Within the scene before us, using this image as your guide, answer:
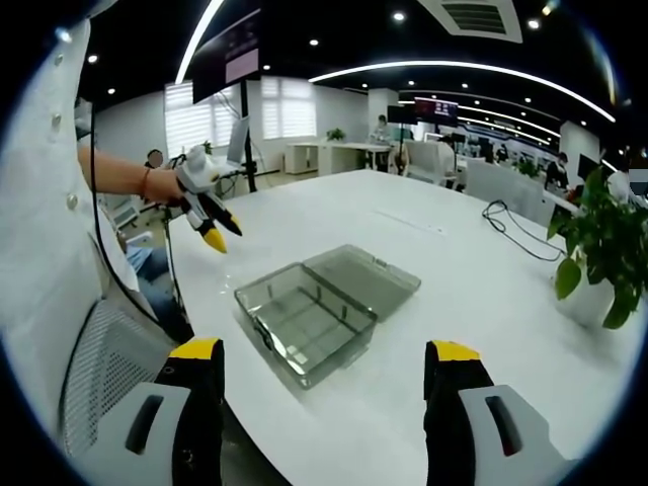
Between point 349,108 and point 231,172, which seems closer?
point 231,172

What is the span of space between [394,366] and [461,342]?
4.28 inches

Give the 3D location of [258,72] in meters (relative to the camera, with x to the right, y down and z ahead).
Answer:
(-0.253, -0.677, 0.590)

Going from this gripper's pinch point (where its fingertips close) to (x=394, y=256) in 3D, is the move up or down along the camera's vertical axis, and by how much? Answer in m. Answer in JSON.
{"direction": "up", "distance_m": 0.044}

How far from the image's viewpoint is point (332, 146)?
3672mm

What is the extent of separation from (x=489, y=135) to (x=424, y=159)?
207.20 inches

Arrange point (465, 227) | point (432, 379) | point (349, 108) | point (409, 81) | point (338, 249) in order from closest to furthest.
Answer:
1. point (432, 379)
2. point (338, 249)
3. point (465, 227)
4. point (409, 81)
5. point (349, 108)

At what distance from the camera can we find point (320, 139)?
5.452 m

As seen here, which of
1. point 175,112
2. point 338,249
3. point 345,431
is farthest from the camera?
point 175,112

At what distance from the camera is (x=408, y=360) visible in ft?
0.740

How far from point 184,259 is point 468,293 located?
603 millimetres

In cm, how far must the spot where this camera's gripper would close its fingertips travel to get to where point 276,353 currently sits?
12.6

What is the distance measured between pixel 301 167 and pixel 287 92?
86.23 inches

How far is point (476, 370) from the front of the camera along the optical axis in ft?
0.300

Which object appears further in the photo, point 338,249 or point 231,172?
point 231,172

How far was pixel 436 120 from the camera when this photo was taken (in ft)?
6.758

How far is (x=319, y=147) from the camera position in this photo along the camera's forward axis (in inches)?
154.47

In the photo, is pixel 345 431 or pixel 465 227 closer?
pixel 345 431

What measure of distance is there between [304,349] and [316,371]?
6.1cm

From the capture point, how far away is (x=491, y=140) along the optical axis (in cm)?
432.1

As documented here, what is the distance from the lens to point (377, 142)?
4.012 m

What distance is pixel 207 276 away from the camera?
0.378m

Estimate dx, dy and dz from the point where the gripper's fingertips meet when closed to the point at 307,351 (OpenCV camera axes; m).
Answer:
(-0.025, 0.068, 0.119)

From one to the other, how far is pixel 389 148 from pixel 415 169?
2051 mm

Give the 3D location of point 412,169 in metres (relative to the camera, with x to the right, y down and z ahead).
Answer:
(0.947, -0.845, 2.062)

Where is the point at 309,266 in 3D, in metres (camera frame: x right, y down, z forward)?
(-0.025, 0.031, 0.350)

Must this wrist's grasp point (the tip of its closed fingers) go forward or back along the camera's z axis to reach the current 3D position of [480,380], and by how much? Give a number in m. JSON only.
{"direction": "back", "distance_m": 0.045}
